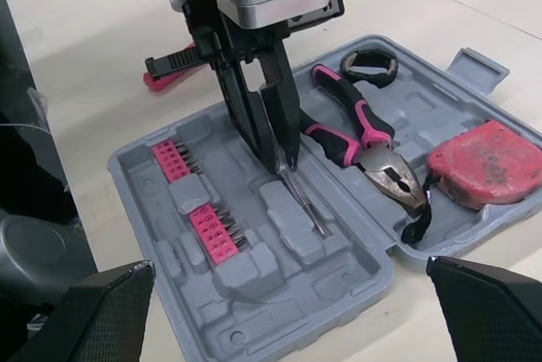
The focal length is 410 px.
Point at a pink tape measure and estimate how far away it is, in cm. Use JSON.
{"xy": [489, 161], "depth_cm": 23.6}
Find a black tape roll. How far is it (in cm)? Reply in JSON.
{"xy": [369, 63], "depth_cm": 33.0}
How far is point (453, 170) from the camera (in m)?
0.238
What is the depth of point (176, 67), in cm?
23.9
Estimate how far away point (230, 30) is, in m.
0.213
